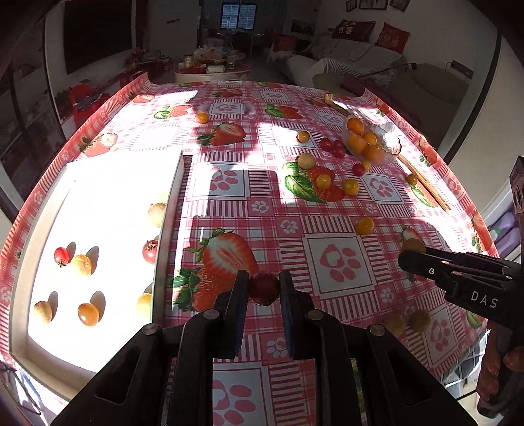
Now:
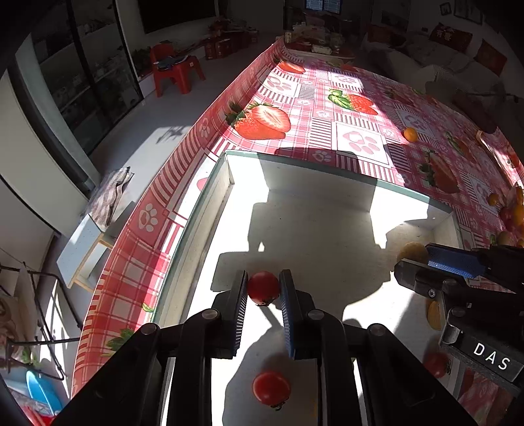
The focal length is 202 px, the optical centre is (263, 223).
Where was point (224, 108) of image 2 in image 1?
[78, 142]
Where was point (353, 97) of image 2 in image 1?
[176, 107]
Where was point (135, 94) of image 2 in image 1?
[59, 137]
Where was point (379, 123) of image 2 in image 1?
[181, 120]
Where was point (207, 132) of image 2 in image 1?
[67, 158]
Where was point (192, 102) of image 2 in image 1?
hidden
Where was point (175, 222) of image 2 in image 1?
[50, 201]
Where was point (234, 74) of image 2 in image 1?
hidden
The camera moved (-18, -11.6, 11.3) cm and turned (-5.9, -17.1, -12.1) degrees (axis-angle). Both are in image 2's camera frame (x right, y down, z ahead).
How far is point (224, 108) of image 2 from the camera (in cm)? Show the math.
In image 1: (78, 142)
Lens distortion: too large to triangulate
Depth by eye ≈ 18.3 cm
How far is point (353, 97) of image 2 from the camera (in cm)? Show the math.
In image 1: (176, 107)
Lens distortion: too large to triangulate
Depth by eye ≈ 27.7 cm
